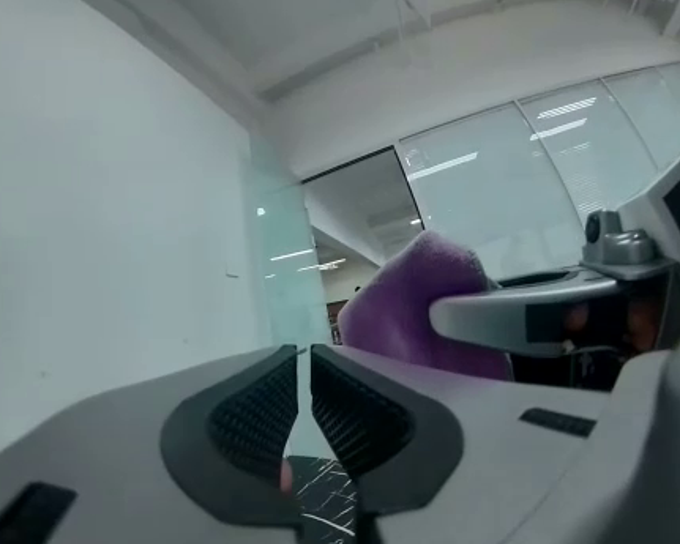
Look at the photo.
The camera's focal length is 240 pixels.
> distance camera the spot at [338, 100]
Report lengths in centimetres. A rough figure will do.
197 centimetres
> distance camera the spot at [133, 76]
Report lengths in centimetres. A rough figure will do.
58 centimetres
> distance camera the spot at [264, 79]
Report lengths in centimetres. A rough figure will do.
186 centimetres
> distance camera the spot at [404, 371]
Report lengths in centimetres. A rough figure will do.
9 centimetres
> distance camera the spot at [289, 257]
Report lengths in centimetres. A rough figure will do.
159 centimetres
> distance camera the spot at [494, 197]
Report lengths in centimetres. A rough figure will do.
158 centimetres
